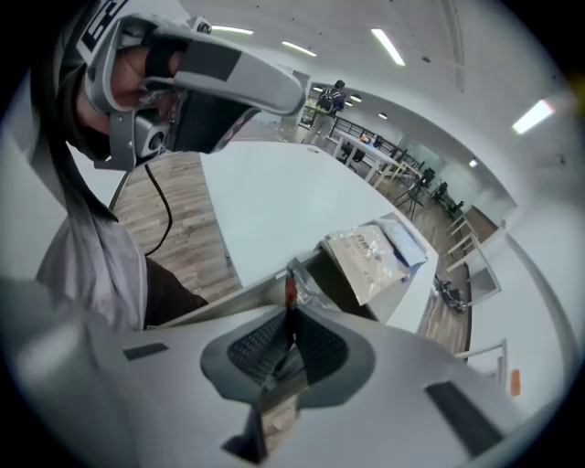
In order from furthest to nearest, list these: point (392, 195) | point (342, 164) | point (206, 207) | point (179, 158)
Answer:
1. point (392, 195)
2. point (179, 158)
3. point (206, 207)
4. point (342, 164)

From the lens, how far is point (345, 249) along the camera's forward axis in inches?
6.23

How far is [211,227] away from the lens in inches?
42.54

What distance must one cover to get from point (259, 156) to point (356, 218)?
36.5 cm

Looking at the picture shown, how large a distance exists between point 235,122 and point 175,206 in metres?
1.511

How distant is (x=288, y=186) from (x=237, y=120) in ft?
0.843

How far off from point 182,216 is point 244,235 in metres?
1.268

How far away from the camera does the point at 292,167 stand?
423mm

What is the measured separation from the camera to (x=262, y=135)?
122.66 inches

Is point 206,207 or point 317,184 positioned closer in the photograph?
point 317,184

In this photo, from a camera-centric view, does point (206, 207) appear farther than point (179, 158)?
No

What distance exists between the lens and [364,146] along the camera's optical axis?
5.402 feet

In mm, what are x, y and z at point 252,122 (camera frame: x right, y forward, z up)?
(-1512, 4124, 4289)

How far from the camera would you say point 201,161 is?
0.324 m

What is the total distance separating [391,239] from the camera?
17.8cm

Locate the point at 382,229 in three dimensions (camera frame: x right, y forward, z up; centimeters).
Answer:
(13.5, 18.9, 1.2)

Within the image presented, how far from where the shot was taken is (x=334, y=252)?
0.493 feet

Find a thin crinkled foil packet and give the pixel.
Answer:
(300, 286)
